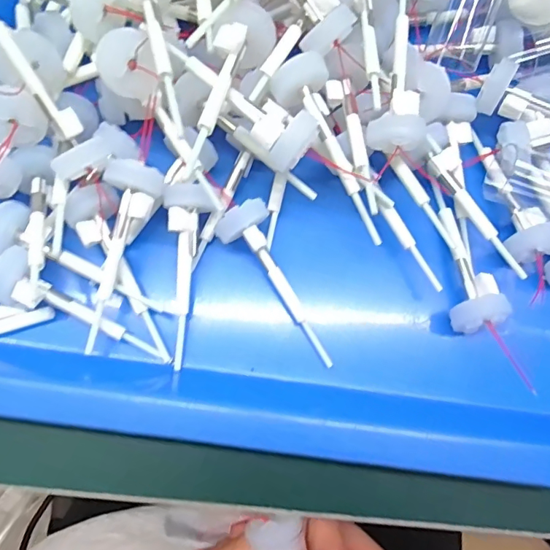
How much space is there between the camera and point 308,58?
0.159 meters

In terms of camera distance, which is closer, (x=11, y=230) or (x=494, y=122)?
(x=11, y=230)

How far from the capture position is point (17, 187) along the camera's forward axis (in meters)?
0.168

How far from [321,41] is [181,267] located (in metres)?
0.092

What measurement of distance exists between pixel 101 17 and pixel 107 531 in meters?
0.335

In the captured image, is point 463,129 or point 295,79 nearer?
point 295,79

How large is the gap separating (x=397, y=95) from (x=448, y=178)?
0.038 m

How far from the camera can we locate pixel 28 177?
0.557 feet

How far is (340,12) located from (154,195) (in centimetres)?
8.9

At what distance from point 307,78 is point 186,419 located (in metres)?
0.122

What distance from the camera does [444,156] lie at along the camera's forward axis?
0.181 metres

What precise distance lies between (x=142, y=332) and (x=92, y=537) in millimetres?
254

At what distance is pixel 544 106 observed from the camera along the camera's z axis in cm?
17.5

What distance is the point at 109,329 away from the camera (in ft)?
0.542

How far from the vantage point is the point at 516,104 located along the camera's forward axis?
0.587ft

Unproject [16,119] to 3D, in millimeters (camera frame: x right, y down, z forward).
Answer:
(-88, -53, 158)

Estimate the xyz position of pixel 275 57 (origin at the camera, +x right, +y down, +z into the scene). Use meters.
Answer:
(0.000, -0.075, 0.160)

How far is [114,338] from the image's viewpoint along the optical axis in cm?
16.6

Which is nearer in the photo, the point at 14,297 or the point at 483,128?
the point at 14,297

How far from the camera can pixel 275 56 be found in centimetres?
16.0

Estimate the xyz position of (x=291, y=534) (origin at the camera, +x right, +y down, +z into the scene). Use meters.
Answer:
(0.006, 0.093, 0.168)
